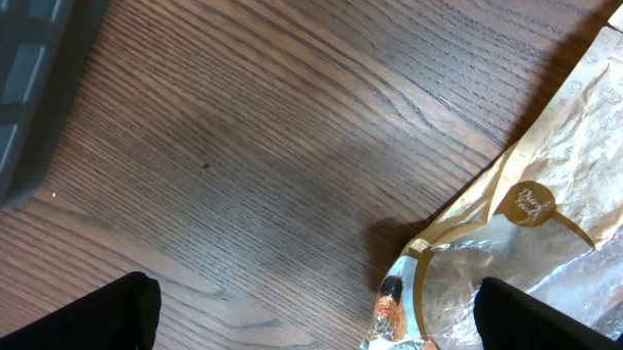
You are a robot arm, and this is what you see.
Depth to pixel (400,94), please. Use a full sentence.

Measured from the camera, pixel (400,94) is 17.6 cm away.

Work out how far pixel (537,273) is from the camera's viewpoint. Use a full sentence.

The z-distance from the camera to pixel (537,273) is 15.4 cm.

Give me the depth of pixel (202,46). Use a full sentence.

The depth of pixel (202,46) is 17.7 cm.

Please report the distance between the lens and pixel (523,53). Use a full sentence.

The z-distance from the camera to pixel (523,53) is 16.7 cm.

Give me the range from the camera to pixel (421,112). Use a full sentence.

Relative to the camera, pixel (421,112) sits at a depth of 17.8 cm.

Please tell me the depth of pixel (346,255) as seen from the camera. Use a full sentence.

Judging by eye, pixel (346,255) is 20.0 cm from the camera.

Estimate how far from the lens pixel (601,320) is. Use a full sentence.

The range from the camera to pixel (601,320) is 17.5 cm.

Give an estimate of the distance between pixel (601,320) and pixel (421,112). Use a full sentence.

From pixel (601,320) to pixel (421,112) it is 14.7 cm.

